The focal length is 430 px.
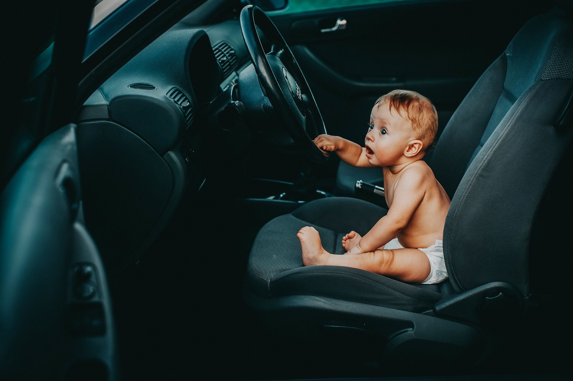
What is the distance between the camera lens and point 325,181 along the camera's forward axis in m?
2.52

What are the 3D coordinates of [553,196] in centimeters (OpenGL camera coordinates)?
(75, -2, -121)

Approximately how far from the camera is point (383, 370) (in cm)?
123

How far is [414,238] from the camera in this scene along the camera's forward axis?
133 cm

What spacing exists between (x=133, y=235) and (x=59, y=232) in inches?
22.8

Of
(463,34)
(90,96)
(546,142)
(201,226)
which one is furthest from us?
(463,34)

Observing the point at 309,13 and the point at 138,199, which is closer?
the point at 138,199

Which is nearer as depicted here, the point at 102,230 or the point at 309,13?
the point at 102,230

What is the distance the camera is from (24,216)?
0.73 m

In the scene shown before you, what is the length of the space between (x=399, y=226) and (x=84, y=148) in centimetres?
90

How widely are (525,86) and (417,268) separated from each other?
56cm

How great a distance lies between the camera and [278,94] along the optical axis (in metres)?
1.21

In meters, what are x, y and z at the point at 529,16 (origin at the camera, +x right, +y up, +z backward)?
(1.23, 0.88, -2.18)

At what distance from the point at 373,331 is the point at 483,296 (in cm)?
30

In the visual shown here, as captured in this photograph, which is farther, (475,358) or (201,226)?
(201,226)

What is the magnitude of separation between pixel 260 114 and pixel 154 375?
0.94 metres

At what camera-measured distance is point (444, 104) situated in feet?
7.83

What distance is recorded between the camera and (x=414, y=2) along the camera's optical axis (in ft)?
7.59

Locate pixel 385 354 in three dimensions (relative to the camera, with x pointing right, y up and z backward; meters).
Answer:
(0.27, -0.45, -1.19)

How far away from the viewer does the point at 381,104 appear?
128cm

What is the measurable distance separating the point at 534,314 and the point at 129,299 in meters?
1.38

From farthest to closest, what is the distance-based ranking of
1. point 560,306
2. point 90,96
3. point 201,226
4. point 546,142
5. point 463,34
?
point 463,34 → point 201,226 → point 560,306 → point 90,96 → point 546,142

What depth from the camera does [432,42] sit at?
7.75ft
